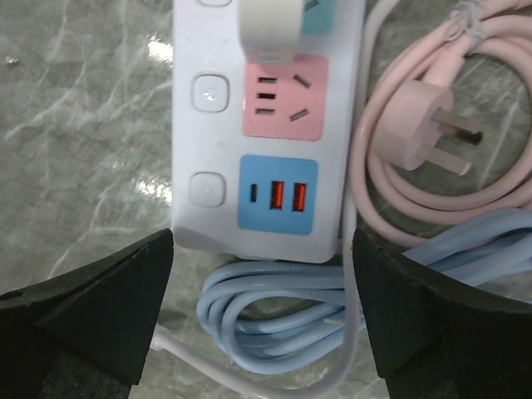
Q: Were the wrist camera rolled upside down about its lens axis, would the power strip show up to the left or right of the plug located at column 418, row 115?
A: right
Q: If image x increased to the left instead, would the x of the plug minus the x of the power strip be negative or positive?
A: negative
